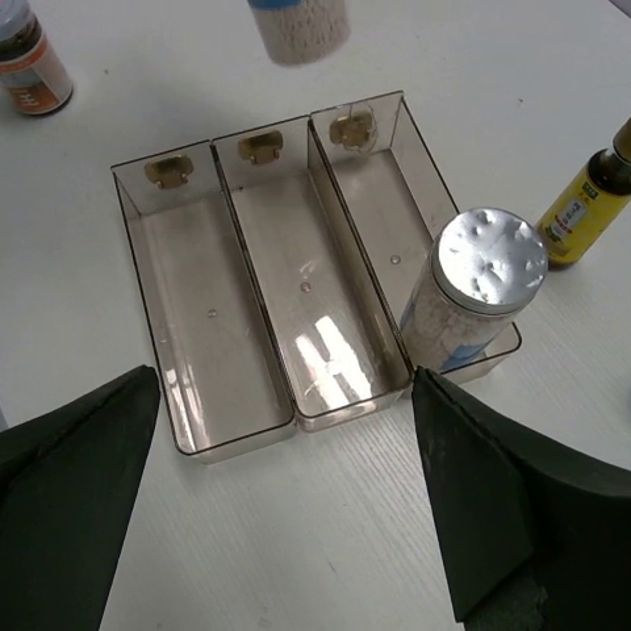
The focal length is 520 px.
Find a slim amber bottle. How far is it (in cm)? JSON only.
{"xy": [611, 178], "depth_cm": 32.6}
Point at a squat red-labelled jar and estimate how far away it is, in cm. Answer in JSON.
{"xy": [0, 29], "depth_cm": 41.2}
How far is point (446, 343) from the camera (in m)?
0.311
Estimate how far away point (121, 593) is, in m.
0.342
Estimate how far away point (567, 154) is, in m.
0.467
